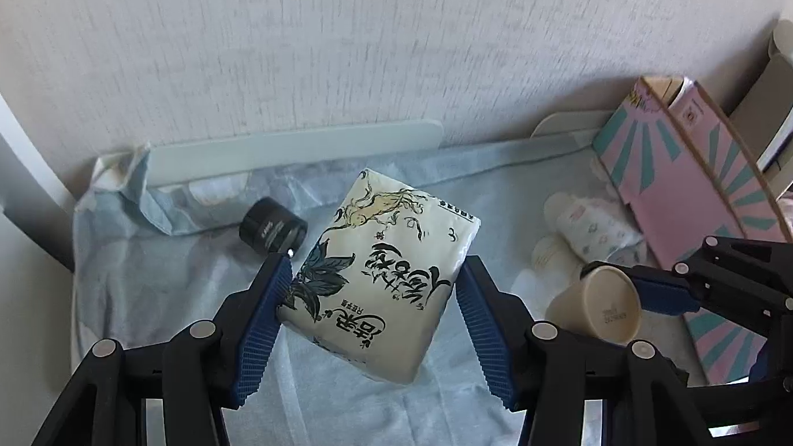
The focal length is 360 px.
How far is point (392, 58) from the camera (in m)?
0.224
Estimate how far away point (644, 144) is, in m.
0.292
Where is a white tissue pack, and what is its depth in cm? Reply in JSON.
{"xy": [383, 275], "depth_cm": 10.5}
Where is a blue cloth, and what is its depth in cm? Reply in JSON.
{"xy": [352, 443], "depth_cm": 19.5}
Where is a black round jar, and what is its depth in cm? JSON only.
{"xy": [272, 227], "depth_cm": 24.3}
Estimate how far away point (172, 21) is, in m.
0.162
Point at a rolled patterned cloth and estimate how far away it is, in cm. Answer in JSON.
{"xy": [594, 230], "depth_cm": 25.8}
